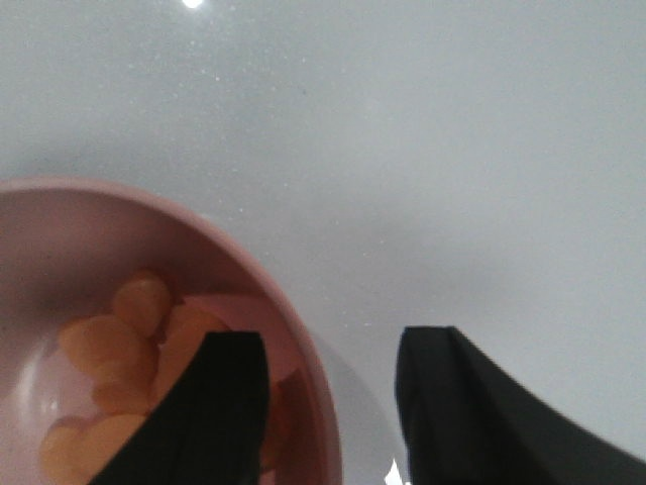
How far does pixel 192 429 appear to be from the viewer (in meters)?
0.078

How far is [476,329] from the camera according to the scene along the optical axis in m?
0.176

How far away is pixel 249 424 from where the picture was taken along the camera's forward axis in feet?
0.270

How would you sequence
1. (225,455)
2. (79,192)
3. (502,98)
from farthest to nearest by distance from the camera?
1. (502,98)
2. (79,192)
3. (225,455)

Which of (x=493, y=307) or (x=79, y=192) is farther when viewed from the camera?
(x=493, y=307)

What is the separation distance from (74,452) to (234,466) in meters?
0.125

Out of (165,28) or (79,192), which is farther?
(165,28)

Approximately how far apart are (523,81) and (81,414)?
195 mm

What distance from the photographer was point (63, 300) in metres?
0.170

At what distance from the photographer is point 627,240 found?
0.177 m

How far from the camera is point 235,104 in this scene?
0.185 meters

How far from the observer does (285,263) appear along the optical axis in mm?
179

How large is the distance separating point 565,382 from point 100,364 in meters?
0.159

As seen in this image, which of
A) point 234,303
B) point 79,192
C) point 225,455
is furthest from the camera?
point 234,303

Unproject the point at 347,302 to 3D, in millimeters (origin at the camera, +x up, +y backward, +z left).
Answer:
(-26, -178, -10)

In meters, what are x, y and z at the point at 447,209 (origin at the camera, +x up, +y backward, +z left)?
(0.008, -0.180, -0.046)

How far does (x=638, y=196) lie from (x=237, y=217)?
14.3 cm

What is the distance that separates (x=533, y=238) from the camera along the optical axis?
0.584ft

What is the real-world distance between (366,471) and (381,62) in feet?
0.480

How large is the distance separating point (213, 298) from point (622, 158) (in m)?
0.152

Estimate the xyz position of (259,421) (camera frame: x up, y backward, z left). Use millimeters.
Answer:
(-34, -89, 11)

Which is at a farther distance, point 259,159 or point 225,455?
point 259,159

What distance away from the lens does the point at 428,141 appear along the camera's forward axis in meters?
0.182
